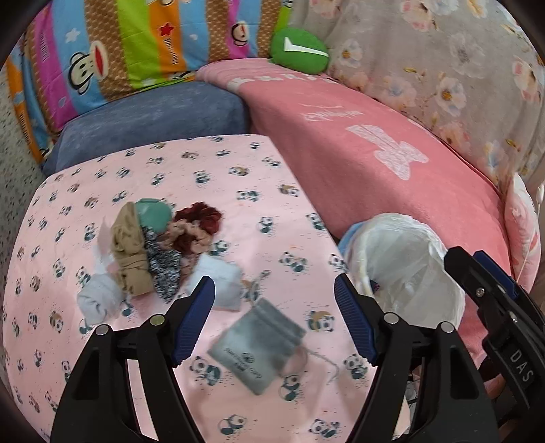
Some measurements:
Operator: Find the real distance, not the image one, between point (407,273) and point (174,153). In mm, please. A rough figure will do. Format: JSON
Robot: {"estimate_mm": 578}
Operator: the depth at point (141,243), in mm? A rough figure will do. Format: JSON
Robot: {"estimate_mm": 221}
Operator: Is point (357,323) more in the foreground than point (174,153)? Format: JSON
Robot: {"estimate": true}
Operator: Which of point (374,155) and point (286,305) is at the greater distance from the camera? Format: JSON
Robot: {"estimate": "point (374,155)"}
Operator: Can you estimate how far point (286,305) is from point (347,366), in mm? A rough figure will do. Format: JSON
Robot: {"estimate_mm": 114}
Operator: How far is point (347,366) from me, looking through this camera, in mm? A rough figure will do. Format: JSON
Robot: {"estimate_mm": 199}
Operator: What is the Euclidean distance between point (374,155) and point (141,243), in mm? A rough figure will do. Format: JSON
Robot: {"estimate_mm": 489}
